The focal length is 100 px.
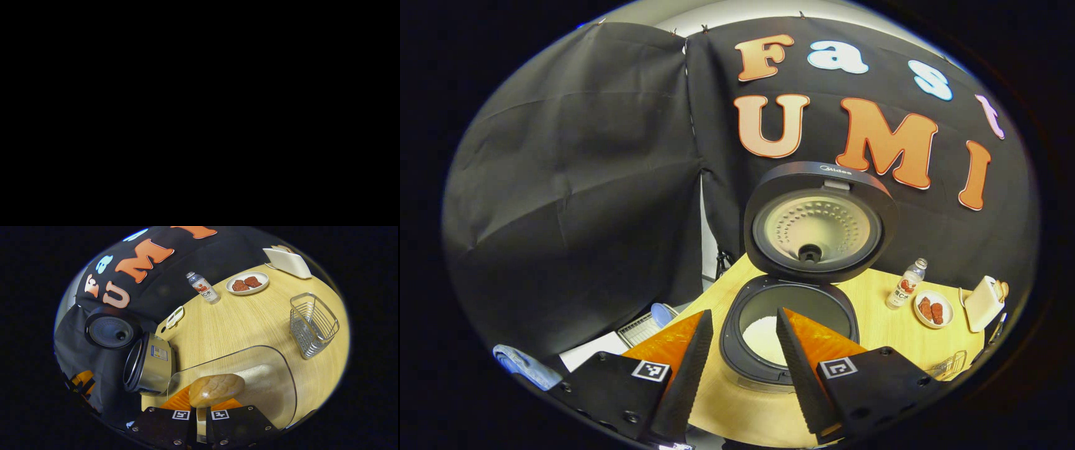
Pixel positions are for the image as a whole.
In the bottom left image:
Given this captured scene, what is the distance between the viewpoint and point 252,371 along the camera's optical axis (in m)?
0.174

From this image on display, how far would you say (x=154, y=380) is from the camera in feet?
0.752

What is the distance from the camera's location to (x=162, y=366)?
0.842 ft

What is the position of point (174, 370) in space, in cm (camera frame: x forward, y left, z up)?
(29.1, 7.8, -10.6)

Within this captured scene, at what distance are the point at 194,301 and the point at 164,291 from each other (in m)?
0.237

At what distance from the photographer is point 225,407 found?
0.238 ft

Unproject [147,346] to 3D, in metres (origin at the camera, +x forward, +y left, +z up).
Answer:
(0.251, 0.144, -0.022)

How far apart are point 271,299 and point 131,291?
2.672ft

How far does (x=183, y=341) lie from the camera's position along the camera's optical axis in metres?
0.407

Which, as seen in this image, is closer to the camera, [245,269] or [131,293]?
[245,269]

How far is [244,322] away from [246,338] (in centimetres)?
5.9

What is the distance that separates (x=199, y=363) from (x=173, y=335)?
274mm

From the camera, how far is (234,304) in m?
0.329

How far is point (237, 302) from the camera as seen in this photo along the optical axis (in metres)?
0.318

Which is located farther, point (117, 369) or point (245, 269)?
point (117, 369)

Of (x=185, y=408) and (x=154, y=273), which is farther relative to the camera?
(x=154, y=273)

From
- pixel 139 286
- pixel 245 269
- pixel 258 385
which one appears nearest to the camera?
pixel 258 385

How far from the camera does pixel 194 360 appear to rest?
0.311m

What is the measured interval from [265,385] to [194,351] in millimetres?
246

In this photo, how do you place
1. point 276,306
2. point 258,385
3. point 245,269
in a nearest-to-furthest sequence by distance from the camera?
point 258,385 < point 276,306 < point 245,269

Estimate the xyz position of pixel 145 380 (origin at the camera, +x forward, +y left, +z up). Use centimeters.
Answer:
(21.1, 13.8, -11.6)

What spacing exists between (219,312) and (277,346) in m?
0.248

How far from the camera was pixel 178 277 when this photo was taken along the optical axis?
49.5 cm
